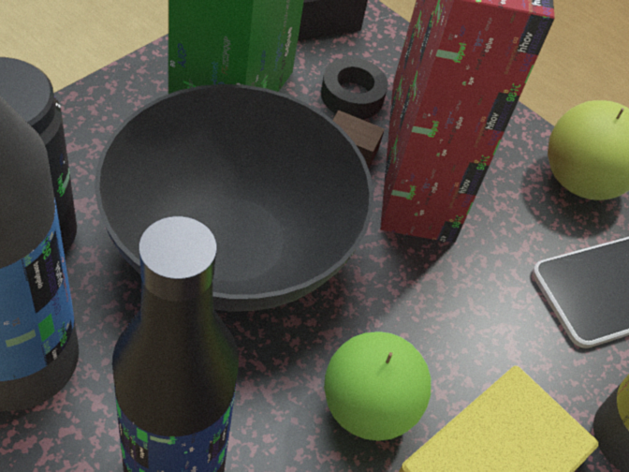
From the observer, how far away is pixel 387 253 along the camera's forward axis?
652 mm

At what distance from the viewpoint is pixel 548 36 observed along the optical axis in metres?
1.975

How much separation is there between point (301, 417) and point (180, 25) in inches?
11.33

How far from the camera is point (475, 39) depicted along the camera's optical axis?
0.511 meters

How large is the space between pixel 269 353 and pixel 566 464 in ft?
0.670

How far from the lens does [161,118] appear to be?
629 mm

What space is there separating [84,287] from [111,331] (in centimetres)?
4.0

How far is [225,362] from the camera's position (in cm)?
41.0

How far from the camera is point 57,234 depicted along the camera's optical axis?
0.461 m

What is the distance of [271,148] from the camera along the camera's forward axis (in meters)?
0.661

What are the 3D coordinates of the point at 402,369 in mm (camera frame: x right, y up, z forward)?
(53, -80, 525)

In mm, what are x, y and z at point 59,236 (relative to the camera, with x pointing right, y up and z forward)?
(-135, 0, 468)

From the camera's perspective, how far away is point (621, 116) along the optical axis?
0.667 meters

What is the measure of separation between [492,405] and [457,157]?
0.546 ft

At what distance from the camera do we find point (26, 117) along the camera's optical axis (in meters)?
0.502

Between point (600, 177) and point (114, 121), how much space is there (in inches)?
14.97

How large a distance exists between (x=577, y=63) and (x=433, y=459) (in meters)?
1.582

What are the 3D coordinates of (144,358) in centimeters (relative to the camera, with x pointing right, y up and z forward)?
(-7.5, -5.4, 39.2)
